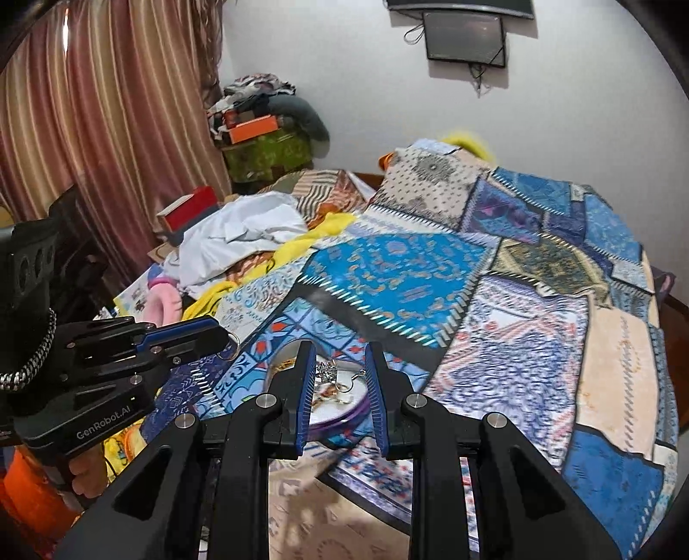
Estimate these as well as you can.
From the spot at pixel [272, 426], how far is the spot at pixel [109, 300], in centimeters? 187.1 cm.
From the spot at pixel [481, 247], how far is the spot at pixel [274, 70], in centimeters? 186.6 cm.
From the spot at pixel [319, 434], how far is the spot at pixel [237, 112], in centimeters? 168.4 cm.
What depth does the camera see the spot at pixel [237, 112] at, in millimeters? 1277 mm.
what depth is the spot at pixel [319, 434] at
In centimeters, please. 20.2 cm.
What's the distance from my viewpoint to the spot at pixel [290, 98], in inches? 50.6 in.
